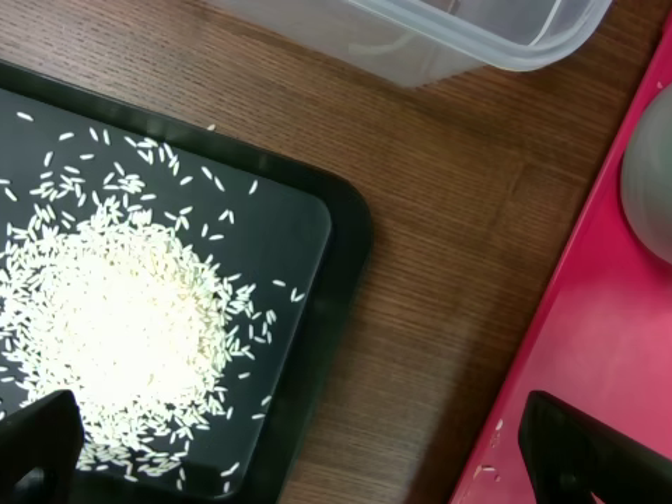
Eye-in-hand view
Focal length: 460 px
The left-right offset of the red serving tray at (x=634, y=349) with respect to the end effector is 0.179 metres to the right.
Measured along the approach axis, the fingertips are short of the shallow black tray at (x=318, y=200) by 0.131 metres.
Aligning the claw with the shallow black tray at (x=318, y=200) in the tool frame takes 0.007 metres to the right and 0.001 metres up.
In the gripper's forward direction, the gap from the tips to the red serving tray at (x=634, y=349) measures 0.126 metres.
